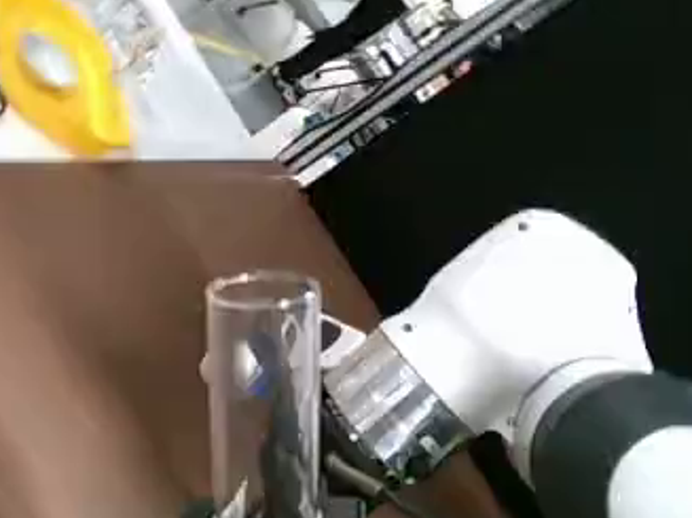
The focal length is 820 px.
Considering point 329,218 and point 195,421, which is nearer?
point 195,421

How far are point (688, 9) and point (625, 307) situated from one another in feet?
2.854

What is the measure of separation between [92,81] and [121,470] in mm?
436

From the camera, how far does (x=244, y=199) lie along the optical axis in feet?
3.645

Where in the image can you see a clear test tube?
[265,371]

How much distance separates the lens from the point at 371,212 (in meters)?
1.354

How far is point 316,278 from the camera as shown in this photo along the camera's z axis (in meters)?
1.183

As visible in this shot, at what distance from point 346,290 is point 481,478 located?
38.4cm

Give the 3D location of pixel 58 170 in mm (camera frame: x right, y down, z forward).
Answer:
(-261, -80, 737)

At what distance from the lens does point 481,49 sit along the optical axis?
1.270 m

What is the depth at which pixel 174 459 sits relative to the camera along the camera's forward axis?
643 millimetres

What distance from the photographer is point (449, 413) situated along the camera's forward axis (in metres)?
0.478

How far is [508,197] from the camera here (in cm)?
129.2

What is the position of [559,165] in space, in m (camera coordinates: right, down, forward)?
(0.325, -0.141, 1.267)

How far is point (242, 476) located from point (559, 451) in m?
0.335

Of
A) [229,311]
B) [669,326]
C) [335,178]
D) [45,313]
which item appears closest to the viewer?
[229,311]

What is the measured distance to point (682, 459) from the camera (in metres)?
0.410

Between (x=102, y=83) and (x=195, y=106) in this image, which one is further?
(x=195, y=106)
